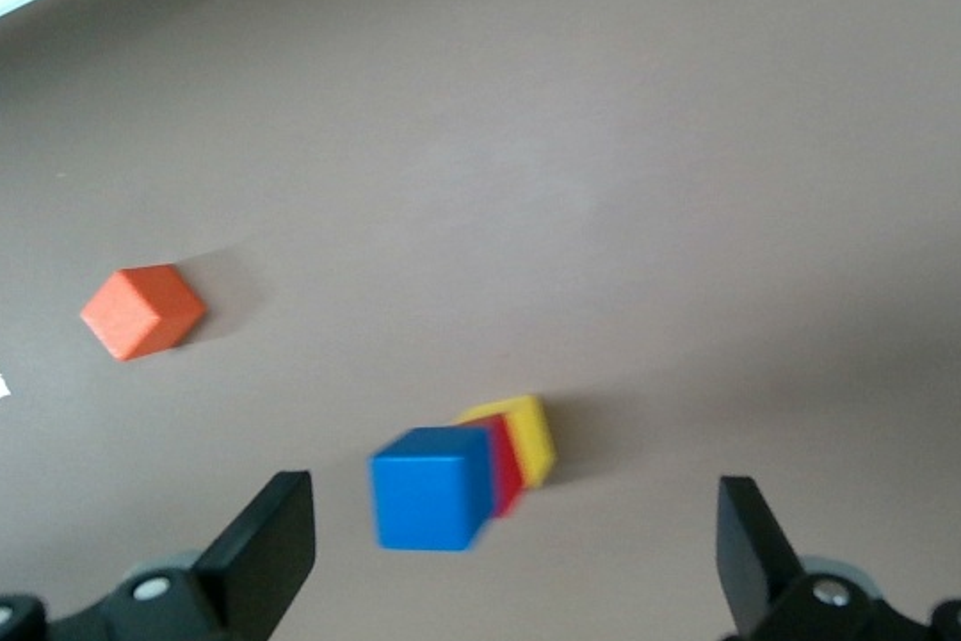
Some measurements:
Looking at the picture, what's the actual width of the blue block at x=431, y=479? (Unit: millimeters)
The blue block at x=431, y=479: about 62 millimeters.
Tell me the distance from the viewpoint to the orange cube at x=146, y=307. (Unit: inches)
Its depth is about 19.3 inches.
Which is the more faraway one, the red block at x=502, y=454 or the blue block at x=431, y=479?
The more distant is the red block.
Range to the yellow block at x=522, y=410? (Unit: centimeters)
45.3 centimeters.
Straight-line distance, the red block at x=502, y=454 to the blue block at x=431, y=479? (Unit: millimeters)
I get 62 millimeters.
